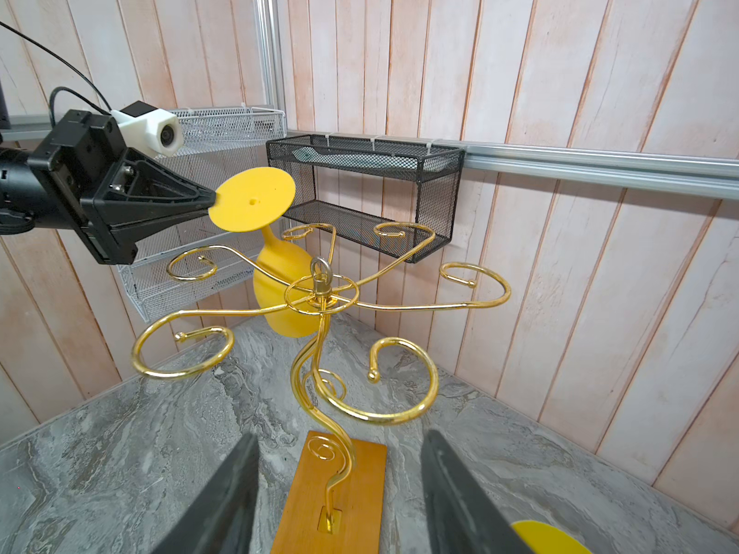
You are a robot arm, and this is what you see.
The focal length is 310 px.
I'm trying to tell which is farther from the camera, the surface at (x=624, y=511) or the surface at (x=382, y=31).
the surface at (x=382, y=31)

Please determine how far apart the surface at (x=41, y=475) and the surface at (x=382, y=31) are. Round it. Don't use digits.
eighty-four centimetres

What distance is the surface at (x=130, y=286) from the camera at? Round it. Don't use digits.
fifty-five centimetres

Out of the surface at (x=148, y=520) and the surface at (x=27, y=268), which one is the farther away?
the surface at (x=27, y=268)

Depth estimate for the surface at (x=60, y=476), please. Round it. Don't use digits.
forty-one centimetres

Give me the range from the camera to the surface at (x=41, y=475). Round it. Don't use digits.
forty-one centimetres

The surface at (x=60, y=476) from the surface at (x=27, y=268), distance? Round it. Don't use digits.
thirty-two centimetres

how far the surface at (x=130, y=286) from the surface at (x=148, y=520)
Round it. Don't use digits.
thirty-seven centimetres

